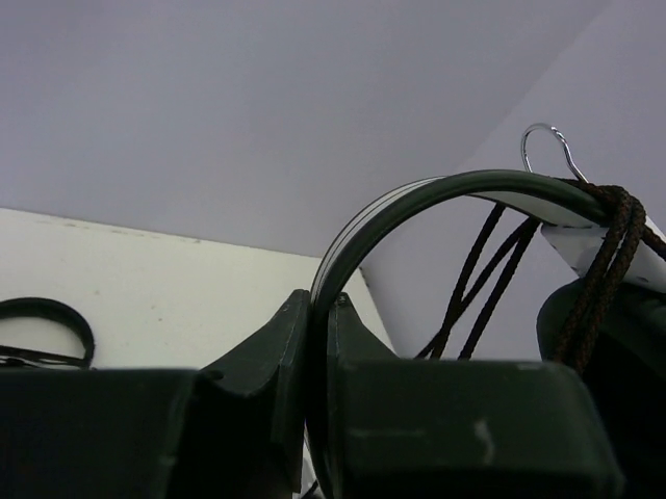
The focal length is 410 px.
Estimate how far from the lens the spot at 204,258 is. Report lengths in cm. About 83.5 centimetres.
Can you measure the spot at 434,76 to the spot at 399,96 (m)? About 0.073 metres.
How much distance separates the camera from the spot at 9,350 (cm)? About 50.1 centimetres.
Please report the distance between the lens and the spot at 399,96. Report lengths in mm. About 754 millimetres.
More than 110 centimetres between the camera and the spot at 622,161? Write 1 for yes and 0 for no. 0
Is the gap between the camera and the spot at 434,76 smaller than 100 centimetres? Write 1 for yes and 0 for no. 1
